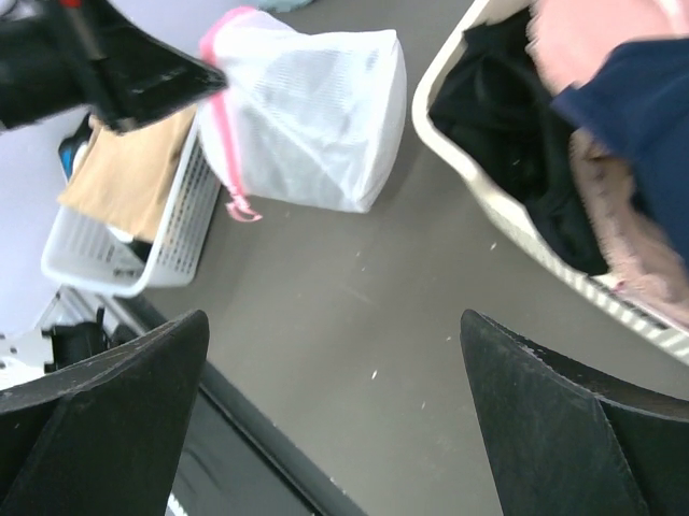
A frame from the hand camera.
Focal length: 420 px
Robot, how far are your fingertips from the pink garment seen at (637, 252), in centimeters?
About 17.5 cm.
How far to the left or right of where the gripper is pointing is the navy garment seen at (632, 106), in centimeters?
Roughly 12.6 cm right.
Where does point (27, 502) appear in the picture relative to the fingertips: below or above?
In the picture, point (27, 502) is below the fingertips.
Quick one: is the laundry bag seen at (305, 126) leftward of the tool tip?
Yep.
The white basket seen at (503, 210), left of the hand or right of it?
From what I can see, right.
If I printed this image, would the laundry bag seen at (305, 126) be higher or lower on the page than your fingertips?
In the image, the laundry bag seen at (305, 126) appears higher than the fingertips.
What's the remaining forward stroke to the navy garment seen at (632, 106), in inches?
3.3 in more.
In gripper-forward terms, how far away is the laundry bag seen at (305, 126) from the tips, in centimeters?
Roughly 22.6 cm.
